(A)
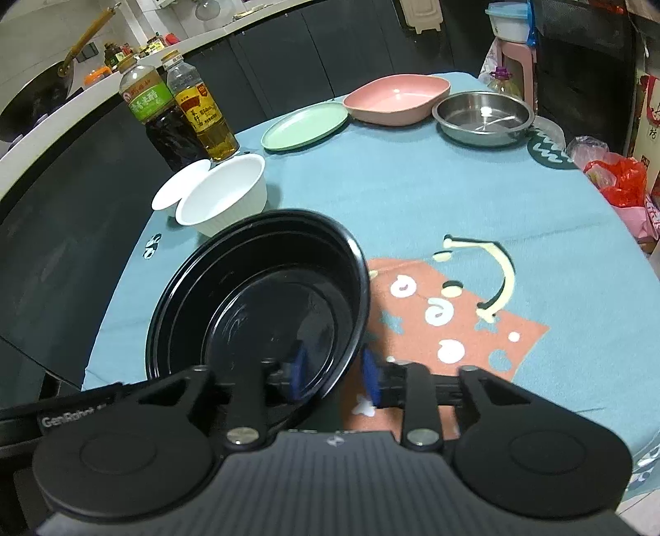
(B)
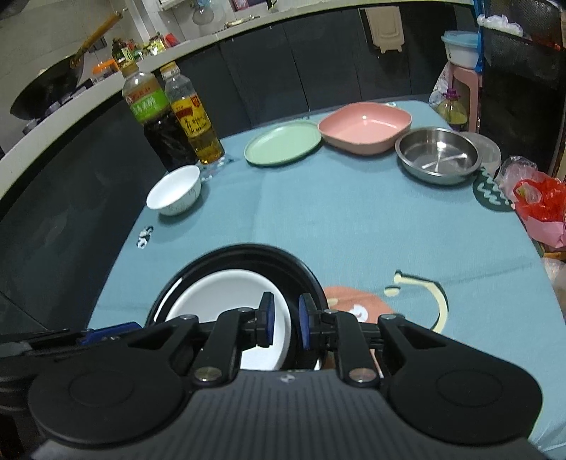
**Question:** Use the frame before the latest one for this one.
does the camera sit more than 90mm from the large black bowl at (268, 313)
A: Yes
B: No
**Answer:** A: Yes

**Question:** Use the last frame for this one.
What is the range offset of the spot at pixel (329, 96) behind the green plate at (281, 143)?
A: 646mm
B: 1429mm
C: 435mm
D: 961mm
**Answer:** D: 961mm

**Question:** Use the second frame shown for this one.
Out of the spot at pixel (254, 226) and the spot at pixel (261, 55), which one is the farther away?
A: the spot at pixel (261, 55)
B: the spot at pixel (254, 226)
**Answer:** A: the spot at pixel (261, 55)

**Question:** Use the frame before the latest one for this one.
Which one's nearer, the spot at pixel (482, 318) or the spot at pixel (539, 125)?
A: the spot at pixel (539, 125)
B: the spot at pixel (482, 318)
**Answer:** B: the spot at pixel (482, 318)

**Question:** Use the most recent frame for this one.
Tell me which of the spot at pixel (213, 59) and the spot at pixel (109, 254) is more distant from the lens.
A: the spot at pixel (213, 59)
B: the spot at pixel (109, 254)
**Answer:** A: the spot at pixel (213, 59)

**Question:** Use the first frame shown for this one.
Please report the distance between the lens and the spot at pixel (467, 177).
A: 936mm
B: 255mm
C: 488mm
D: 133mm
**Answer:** B: 255mm

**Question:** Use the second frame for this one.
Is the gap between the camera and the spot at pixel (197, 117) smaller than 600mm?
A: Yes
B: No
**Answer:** A: Yes

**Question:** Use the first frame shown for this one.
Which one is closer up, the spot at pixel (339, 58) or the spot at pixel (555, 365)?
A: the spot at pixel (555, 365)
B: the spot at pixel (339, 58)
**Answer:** A: the spot at pixel (555, 365)

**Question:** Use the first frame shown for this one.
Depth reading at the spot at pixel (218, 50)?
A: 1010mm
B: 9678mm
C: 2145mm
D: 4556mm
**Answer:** A: 1010mm

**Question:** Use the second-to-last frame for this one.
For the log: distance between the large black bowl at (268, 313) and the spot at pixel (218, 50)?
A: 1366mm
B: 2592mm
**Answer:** A: 1366mm

